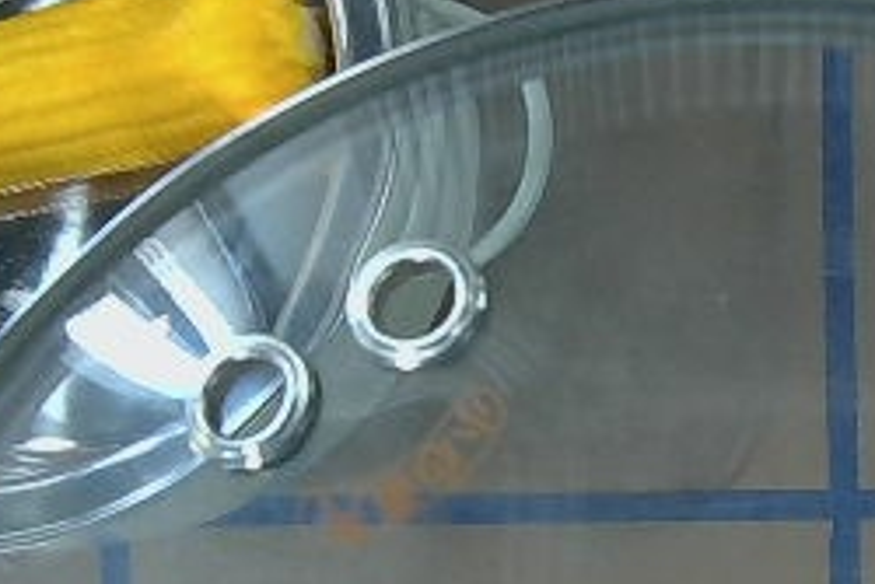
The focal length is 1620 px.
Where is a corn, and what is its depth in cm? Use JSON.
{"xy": [110, 82], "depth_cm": 43.8}
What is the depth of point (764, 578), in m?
0.523
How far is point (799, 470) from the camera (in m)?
0.521
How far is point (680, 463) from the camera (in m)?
0.519
